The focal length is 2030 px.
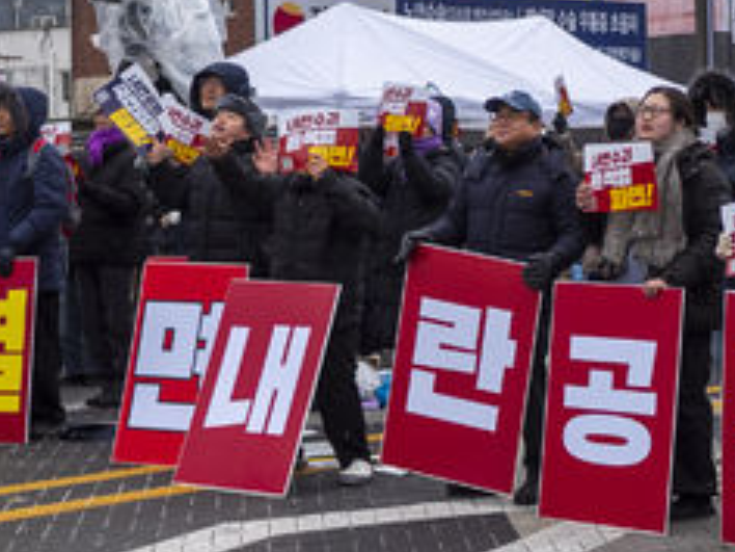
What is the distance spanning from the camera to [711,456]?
8426mm

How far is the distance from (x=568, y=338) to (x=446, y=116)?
5.93 meters

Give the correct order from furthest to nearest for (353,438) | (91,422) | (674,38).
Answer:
(674,38) > (91,422) > (353,438)

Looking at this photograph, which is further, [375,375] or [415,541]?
[375,375]

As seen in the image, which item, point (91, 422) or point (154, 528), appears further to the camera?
point (91, 422)

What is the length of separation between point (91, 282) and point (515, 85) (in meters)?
6.38

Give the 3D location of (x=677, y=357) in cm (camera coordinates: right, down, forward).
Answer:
(121, 32, 788)

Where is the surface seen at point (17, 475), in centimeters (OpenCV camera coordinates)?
(-169, 98, 1028)

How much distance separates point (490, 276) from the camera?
8.74 m

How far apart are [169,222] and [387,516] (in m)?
6.67

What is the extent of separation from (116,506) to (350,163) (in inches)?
76.3

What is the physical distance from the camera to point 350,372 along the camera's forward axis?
9.65m

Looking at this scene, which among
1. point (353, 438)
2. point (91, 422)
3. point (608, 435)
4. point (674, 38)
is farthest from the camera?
point (674, 38)

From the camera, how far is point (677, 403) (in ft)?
26.8

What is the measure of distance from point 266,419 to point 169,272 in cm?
131

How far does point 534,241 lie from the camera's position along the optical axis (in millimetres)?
9042

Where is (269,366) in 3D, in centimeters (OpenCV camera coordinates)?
(-43, 41, 928)

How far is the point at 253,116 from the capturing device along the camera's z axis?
405 inches

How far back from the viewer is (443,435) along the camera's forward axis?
8884mm

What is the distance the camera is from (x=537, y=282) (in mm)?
8423

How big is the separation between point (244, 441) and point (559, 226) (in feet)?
5.65

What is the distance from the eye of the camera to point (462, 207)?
935cm

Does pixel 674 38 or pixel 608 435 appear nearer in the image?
pixel 608 435
